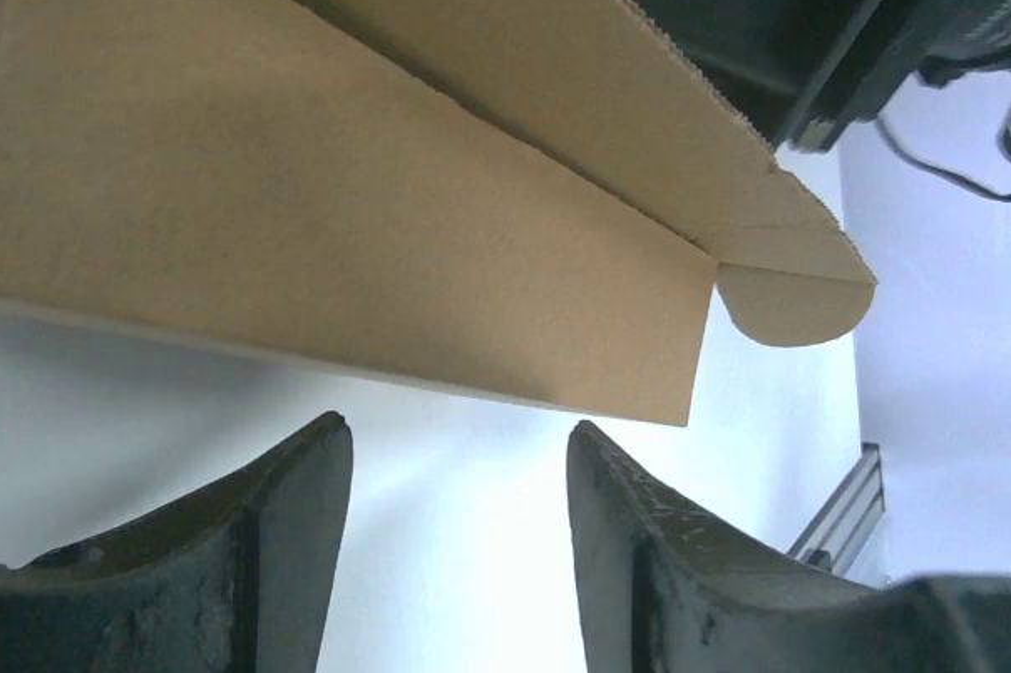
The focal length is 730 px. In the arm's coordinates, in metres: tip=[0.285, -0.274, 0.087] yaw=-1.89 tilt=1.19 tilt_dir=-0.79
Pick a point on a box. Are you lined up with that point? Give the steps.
Box: pixel (280, 188)
Where the gripper would land, going straight down: (257, 420)
Error right in the image ≈ -0.056 m (as if seen from straight overhead; perspective puts the point's pixel right of the landing spot)
Error up in the image ≈ 0.034 m
Image right, in the arm's axes = (cos(yaw), sin(yaw)) = (cos(-1.89), sin(-1.89)) = (-0.314, -0.949)
Image up, in the arm's axes = (-sin(yaw), cos(yaw)) = (0.949, -0.314)
Move = error right × image right + error up × image up = -0.056 × (-0.314, -0.949) + 0.034 × (0.949, -0.314) = (0.050, 0.042) m
New position = tip + move = (0.285, -0.274) + (0.050, 0.042) = (0.335, -0.232) m
Distance to move = √(0.050² + 0.042²) = 0.065 m
Lined up (within 0.02 m)? 0.065 ≥ 0.02, so no
